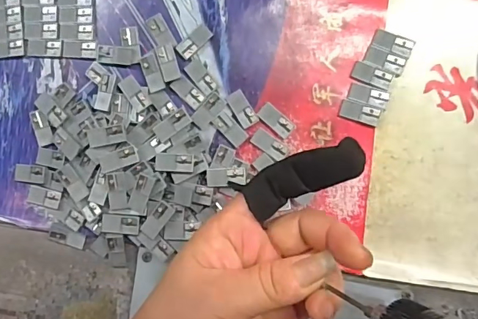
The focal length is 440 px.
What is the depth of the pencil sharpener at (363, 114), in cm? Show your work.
Edges: (340, 106), (379, 118)
Real size ≈ 3.0 cm
Size in pixels = √((379 − 340)² + (118 − 106)²) = 41 px
Depth = focal length × real size ÷ size in pixels = 440 × 3.0 ÷ 41 = 32.2 cm
